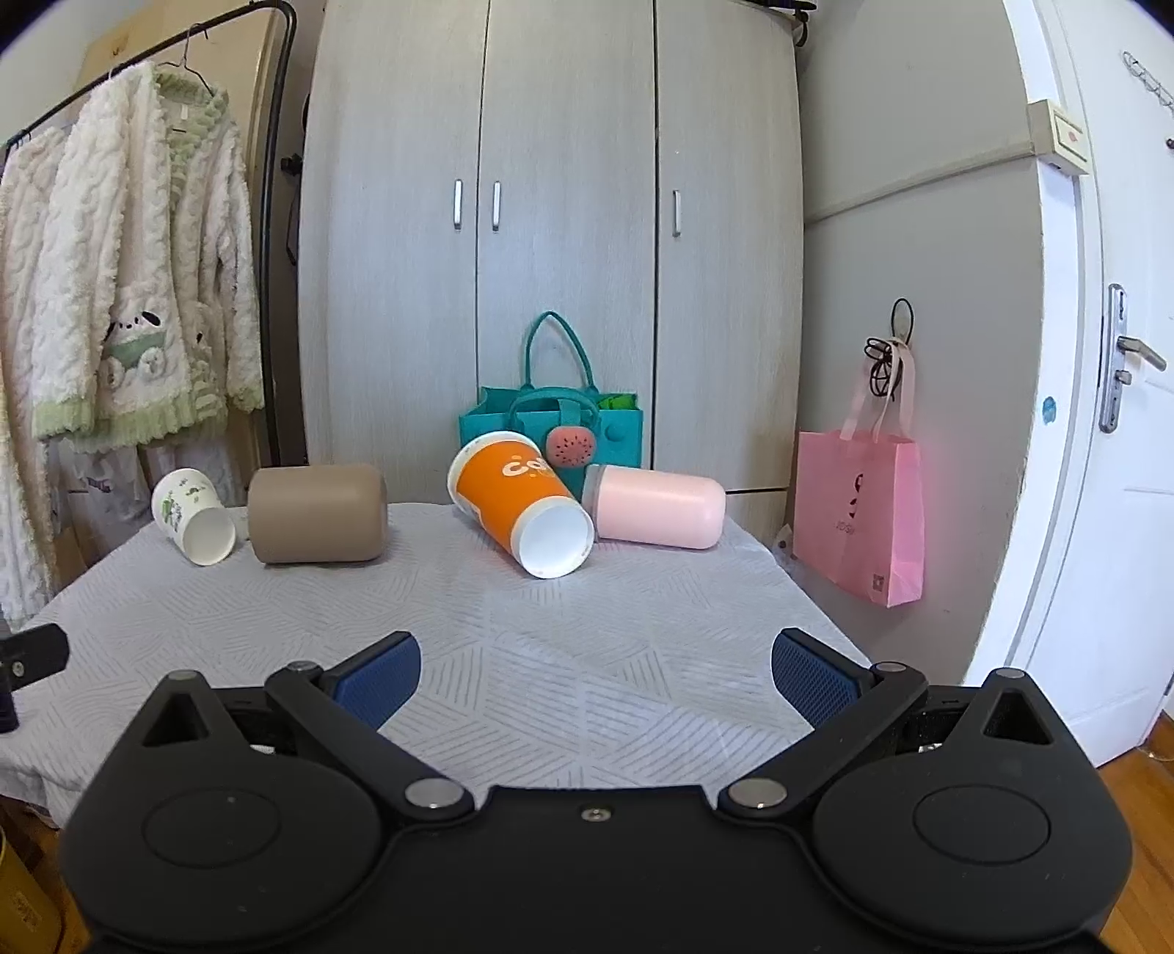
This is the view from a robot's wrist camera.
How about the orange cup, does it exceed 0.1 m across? No.
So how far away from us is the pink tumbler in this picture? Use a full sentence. The camera is separated from the pink tumbler by 0.432 m.
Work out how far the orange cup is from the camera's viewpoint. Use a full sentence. Along the camera's viewing axis, the orange cup is 0.406 m out.
